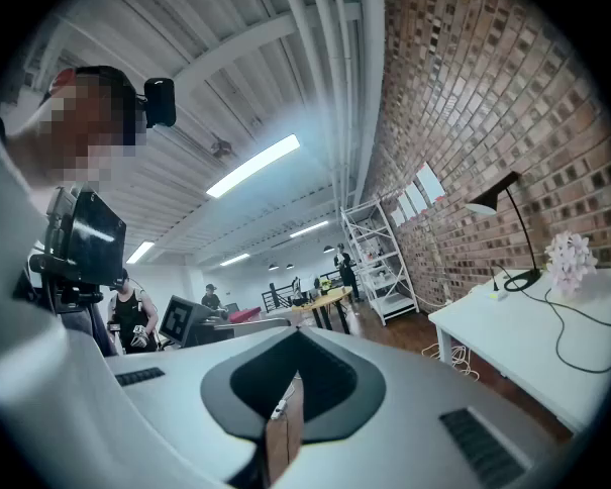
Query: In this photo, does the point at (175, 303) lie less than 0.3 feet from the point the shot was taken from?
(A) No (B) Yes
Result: (A)
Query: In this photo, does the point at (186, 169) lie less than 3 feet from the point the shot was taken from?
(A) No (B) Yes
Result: (A)
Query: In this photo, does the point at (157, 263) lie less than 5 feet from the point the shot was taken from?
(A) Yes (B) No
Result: (B)
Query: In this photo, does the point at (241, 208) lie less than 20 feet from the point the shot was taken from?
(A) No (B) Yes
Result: (B)
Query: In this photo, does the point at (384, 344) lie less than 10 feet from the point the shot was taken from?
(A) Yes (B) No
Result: (A)
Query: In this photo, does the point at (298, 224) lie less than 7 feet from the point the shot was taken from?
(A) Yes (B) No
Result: (B)
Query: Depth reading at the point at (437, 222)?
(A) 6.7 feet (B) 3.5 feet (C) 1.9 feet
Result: (B)
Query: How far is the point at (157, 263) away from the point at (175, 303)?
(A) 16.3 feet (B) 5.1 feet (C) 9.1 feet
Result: (A)
